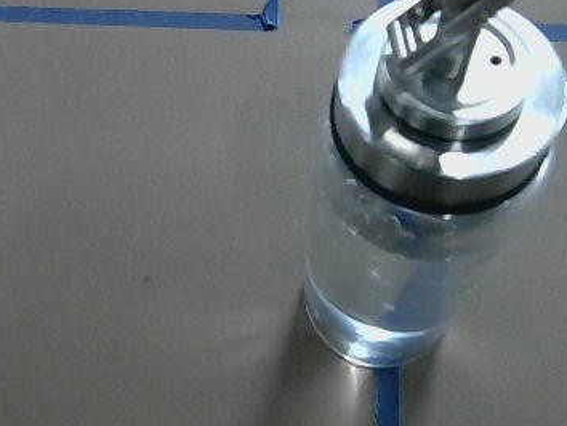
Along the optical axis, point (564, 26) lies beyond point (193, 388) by 74 mm.
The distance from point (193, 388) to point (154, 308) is 38 mm.
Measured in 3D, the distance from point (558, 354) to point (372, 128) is 191 mm.
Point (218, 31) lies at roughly 374 mm from the camera.
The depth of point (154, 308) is 317 mm.
